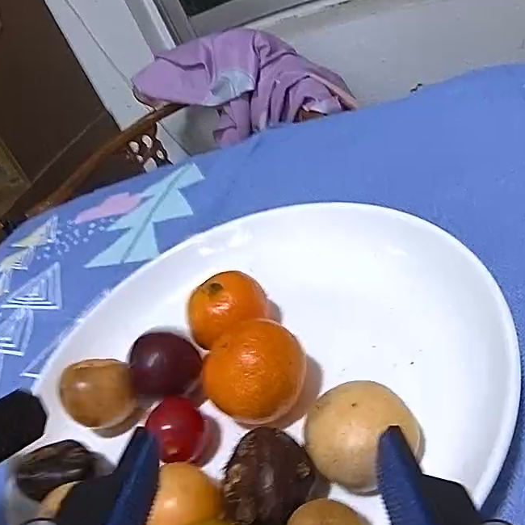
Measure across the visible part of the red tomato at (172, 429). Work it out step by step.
Actual span ≈ 2.7 cm
Endpoints: (146, 429), (206, 429)
Span in the image = 206 - 146 = 60 px
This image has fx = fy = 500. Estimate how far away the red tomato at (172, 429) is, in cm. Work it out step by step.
Depth = focal length · actual span / span in the image = 500 · 2.7 / 60 = 22.5 cm
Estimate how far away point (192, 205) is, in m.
0.424
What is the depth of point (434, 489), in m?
0.086
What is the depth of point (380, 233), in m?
0.263
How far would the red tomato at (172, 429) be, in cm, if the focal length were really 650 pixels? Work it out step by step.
Depth = focal length · actual span / span in the image = 650 · 2.7 / 60 = 29.3 cm
